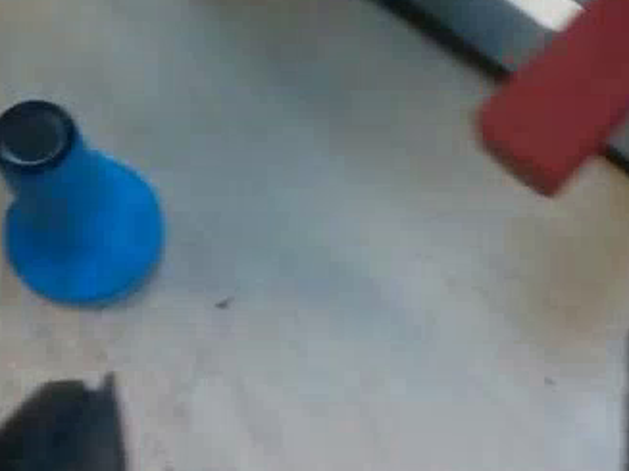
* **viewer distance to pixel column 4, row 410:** 36.9 centimetres
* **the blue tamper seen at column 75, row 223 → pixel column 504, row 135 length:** 16.6 centimetres
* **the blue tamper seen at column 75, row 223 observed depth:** 35.3 centimetres
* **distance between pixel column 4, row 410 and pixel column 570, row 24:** 22.0 centimetres
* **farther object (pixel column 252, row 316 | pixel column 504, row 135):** pixel column 252, row 316
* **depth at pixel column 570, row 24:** 23.6 centimetres
